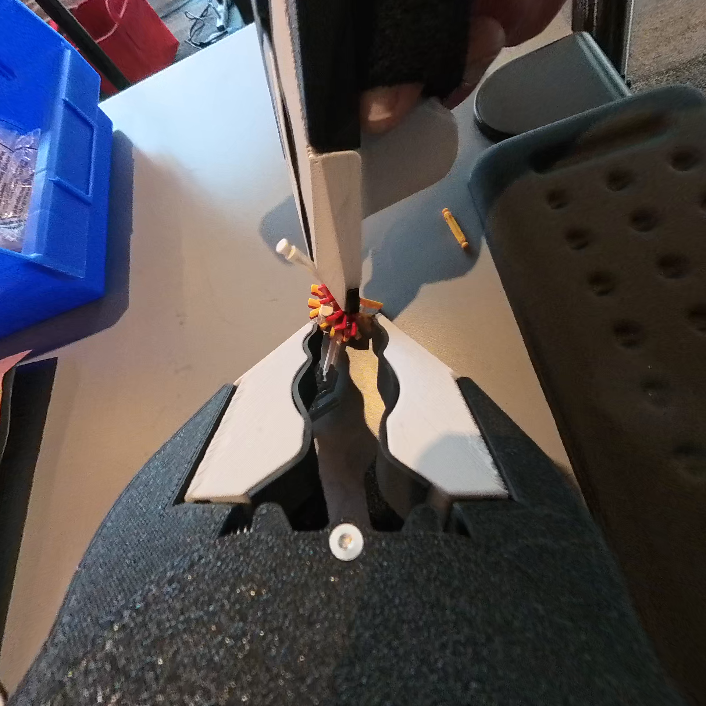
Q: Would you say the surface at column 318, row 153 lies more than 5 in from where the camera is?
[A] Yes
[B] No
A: B
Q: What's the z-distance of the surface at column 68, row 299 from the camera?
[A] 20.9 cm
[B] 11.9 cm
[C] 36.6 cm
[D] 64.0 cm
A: A
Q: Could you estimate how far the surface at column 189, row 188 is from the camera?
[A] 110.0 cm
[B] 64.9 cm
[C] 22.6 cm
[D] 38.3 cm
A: C
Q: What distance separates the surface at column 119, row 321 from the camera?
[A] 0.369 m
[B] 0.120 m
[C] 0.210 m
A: C
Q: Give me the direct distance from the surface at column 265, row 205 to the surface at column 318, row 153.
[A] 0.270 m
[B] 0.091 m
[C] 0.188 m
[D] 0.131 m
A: D
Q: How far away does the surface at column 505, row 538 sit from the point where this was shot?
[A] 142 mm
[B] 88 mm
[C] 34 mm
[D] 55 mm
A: D
